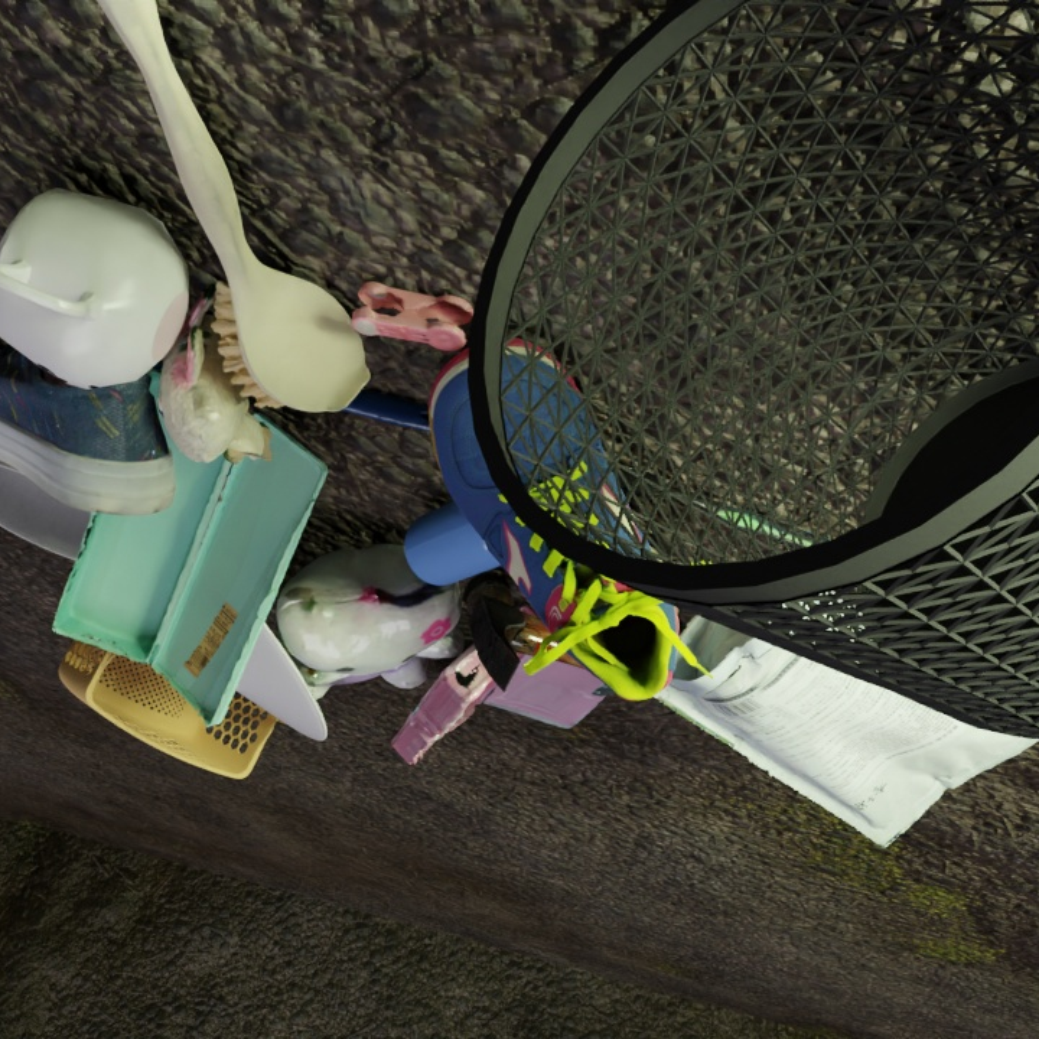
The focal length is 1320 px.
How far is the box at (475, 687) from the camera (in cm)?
105.2
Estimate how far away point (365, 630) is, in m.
0.92
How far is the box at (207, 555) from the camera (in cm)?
79.6
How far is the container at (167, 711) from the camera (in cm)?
114.5
